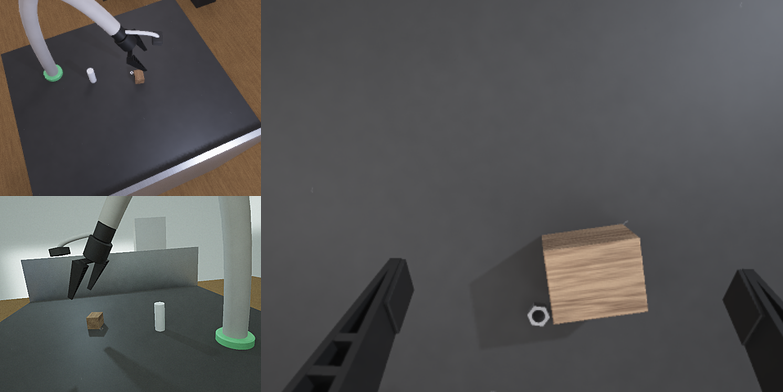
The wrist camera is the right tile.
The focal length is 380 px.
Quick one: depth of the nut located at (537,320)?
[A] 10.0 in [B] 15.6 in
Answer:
A
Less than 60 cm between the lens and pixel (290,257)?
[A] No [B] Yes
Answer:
B
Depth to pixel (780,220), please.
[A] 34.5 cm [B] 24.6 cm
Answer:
B
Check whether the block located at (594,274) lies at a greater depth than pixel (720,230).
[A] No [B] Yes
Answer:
A
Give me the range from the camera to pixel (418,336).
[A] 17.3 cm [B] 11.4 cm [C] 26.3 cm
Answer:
C
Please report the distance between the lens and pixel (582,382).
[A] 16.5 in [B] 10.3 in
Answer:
B
